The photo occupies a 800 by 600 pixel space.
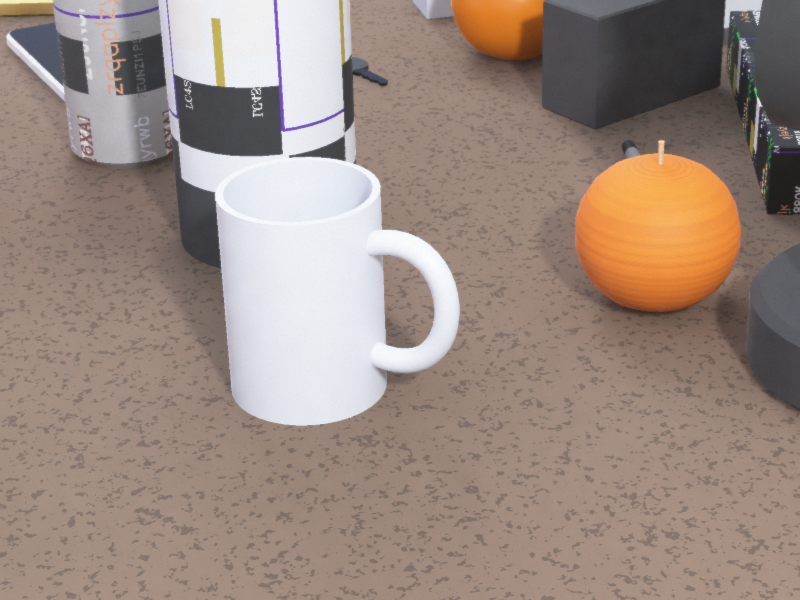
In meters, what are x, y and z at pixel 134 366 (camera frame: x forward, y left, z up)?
(0.745, 0.114, -0.029)

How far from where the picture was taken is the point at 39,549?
0.63 m

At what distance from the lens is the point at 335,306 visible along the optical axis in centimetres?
67.7

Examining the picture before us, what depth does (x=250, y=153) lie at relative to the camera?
791 millimetres

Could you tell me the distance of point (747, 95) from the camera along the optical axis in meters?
0.94

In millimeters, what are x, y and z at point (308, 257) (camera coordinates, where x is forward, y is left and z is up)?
(664, 35, 16)

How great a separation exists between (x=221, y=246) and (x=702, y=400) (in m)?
0.20

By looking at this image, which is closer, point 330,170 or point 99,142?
point 330,170

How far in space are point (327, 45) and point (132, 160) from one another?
18.3 cm

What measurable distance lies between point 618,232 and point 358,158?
0.23m

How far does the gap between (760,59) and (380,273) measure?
170 millimetres

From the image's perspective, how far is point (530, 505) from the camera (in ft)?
2.12

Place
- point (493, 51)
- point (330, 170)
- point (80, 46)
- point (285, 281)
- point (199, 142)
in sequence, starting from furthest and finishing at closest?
point (493, 51)
point (80, 46)
point (199, 142)
point (330, 170)
point (285, 281)

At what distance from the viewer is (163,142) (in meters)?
0.93

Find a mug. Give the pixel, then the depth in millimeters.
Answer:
(316,290), 671 millimeters

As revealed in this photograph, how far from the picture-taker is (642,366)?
0.73 metres

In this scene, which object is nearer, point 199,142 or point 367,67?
point 199,142

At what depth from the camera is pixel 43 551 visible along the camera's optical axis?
0.63 metres
